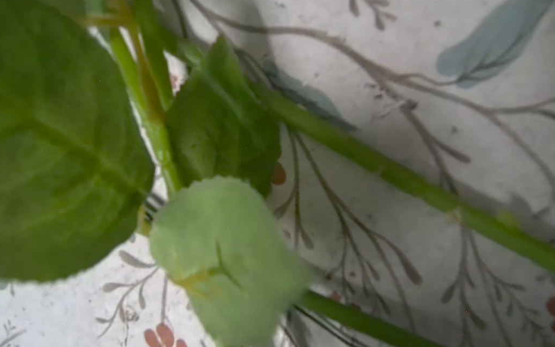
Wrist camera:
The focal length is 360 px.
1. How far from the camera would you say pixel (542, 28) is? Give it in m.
Looks like 0.08 m.
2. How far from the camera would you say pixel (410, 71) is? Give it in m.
Looks like 0.09 m.
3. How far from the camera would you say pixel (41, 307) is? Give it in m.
Looks like 0.14 m.
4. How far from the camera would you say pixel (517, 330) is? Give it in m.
Looks like 0.10 m.
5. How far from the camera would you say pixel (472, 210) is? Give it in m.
Looks like 0.09 m.
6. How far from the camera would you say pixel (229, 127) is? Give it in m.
Looks like 0.09 m.
